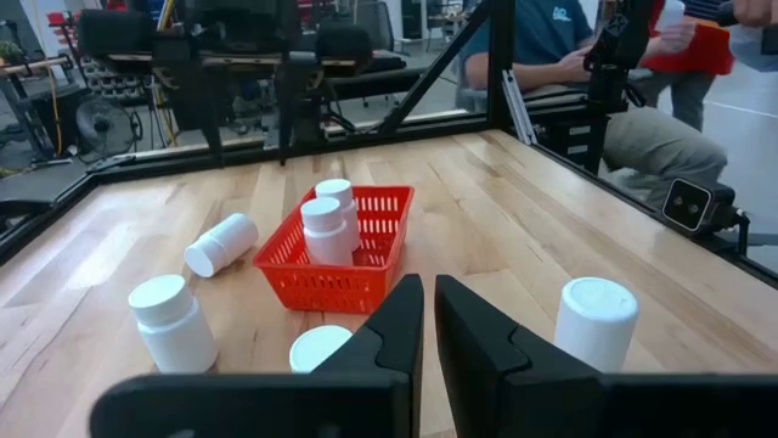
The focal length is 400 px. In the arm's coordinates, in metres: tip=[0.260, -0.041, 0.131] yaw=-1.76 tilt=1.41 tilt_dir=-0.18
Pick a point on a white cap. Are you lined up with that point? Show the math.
White cap: pixel (322, 340)
Going straight down, the gripper lands: below the image
Offset right in the image ≈ -0.053 m
Offset up in the image ≈ 0.065 m
Image right, in the arm's axes = (cos(yaw), sin(yaw)) = (cos(-1.76), sin(-1.76)) = (-0.188, -0.982)
Image up, in the arm's axes = (-sin(yaw), cos(yaw)) = (0.982, -0.188)
Move = offset right × image right + offset up × image up = -0.053 × (-0.188, -0.982) + 0.065 × (0.982, -0.188) = (0.074, 0.040) m
Goal = tip + move = (0.260, -0.041) + (0.074, 0.040) = (0.334, -0.001) m
Distance to move = √(0.074² + 0.040²) = 0.084 m
Lined up (within 0.02 m)? 0.084 ≥ 0.02, so no
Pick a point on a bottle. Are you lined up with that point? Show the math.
Bottle: pixel (174, 329)
Going straight down, the gripper lands: below the image
Offset right in the image ≈ -0.168 m
Offset up in the image ≈ 0.111 m
Image right, in the arm's axes = (cos(yaw), sin(yaw)) = (cos(-1.76), sin(-1.76)) = (-0.188, -0.982)
Image up, in the arm's axes = (-sin(yaw), cos(yaw)) = (0.982, -0.188)
Move = offset right × image right + offset up × image up = -0.168 × (-0.188, -0.982) + 0.111 × (0.982, -0.188) = (0.141, 0.144) m
Goal = tip + move = (0.260, -0.041) + (0.141, 0.144) = (0.401, 0.103) m
Distance to move = √(0.141² + 0.144²) = 0.202 m
Lined up (within 0.02 m)? 0.202 ≥ 0.02, so no
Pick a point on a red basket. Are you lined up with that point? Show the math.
Red basket: pixel (320, 287)
Going straight down, the gripper lands: below the image
Offset right in the image ≈ -0.078 m
Offset up in the image ≈ 0.167 m
Image right, in the arm's axes = (cos(yaw), sin(yaw)) = (cos(-1.76), sin(-1.76)) = (-0.188, -0.982)
Image up, in the arm's axes = (-sin(yaw), cos(yaw)) = (0.982, -0.188)
Move = offset right × image right + offset up × image up = -0.078 × (-0.188, -0.982) + 0.167 × (0.982, -0.188) = (0.179, 0.045) m
Goal = tip + move = (0.260, -0.041) + (0.179, 0.045) = (0.439, 0.004) m
Distance to move = √(0.179² + 0.045²) = 0.185 m
Lined up (within 0.02 m)? 0.185 ≥ 0.02, so no
